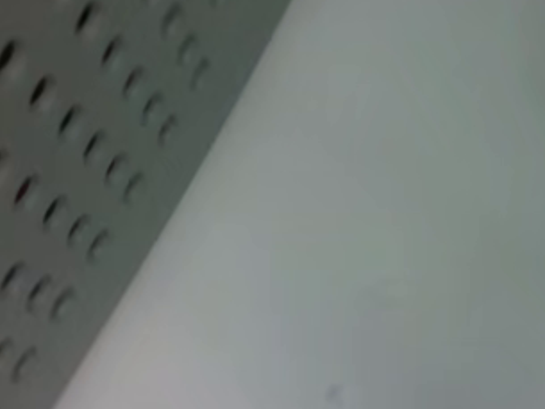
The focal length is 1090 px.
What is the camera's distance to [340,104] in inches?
8.22

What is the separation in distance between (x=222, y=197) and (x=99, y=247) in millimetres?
42

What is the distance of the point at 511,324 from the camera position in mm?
196

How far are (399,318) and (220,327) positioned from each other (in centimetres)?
3.3

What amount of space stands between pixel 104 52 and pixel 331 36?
0.265 ft

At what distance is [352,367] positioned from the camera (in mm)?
197

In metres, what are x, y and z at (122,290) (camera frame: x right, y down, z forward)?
(-0.026, 0.015, 0.192)

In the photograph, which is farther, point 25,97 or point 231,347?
point 231,347

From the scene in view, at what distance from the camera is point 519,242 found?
0.652 ft

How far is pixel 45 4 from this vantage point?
0.397ft

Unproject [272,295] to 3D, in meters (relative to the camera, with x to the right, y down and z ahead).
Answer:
(0.000, 0.017, 0.202)

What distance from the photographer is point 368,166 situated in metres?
0.205

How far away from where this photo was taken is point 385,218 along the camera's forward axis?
7.98 inches

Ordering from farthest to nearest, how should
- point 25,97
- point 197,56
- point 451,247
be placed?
point 451,247
point 197,56
point 25,97

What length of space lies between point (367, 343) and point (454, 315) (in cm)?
1.7

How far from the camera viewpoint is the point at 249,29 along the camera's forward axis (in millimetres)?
187

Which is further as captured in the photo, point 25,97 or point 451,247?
point 451,247

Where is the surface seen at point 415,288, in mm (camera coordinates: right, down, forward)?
(26, 16, 199)

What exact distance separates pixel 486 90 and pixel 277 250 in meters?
0.050

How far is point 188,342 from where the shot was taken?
0.202m

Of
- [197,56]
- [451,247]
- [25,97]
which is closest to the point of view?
[25,97]

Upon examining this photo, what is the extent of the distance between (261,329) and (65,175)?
0.066 metres
